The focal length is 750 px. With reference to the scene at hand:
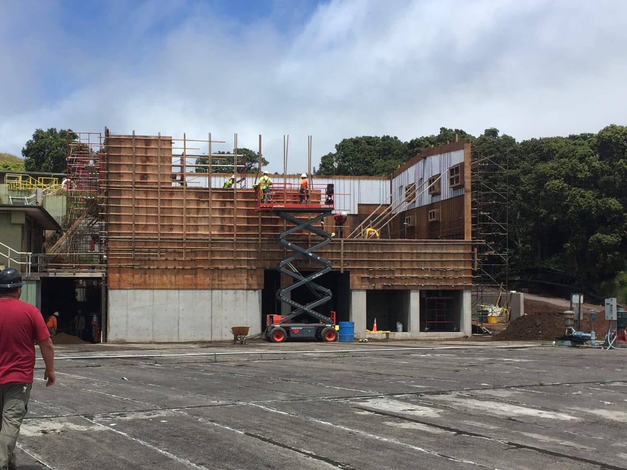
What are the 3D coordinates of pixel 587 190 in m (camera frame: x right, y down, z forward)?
(22.59, -3.62, 64.99)

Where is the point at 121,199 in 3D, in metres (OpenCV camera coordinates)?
(-9.39, -1.76, 35.97)

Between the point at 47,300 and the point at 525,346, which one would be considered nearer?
the point at 525,346

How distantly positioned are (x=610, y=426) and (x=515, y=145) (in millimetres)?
66396

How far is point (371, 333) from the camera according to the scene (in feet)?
129

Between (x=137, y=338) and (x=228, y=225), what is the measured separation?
7.20m

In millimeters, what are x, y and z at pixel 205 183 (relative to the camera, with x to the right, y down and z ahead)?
(-5793, -2772, 39809)

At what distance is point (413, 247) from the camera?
1582 inches

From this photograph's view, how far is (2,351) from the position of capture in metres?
6.90

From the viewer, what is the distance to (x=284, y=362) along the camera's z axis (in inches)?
858

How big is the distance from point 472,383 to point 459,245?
2487 centimetres

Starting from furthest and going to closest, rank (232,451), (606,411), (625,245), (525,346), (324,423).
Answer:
(625,245)
(525,346)
(606,411)
(324,423)
(232,451)

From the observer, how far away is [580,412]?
12567 millimetres

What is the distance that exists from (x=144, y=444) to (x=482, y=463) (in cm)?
397

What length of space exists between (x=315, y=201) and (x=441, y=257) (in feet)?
26.1

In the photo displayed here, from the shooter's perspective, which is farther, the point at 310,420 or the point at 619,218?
the point at 619,218

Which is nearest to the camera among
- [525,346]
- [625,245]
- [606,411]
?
[606,411]

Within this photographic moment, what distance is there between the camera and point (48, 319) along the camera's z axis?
1373 inches

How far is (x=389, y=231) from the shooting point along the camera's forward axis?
52.1 meters

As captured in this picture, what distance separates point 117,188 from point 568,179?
42.9 m

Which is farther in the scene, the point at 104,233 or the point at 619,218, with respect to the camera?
the point at 619,218

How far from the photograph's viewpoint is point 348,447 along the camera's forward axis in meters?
9.14

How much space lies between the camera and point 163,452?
852 cm
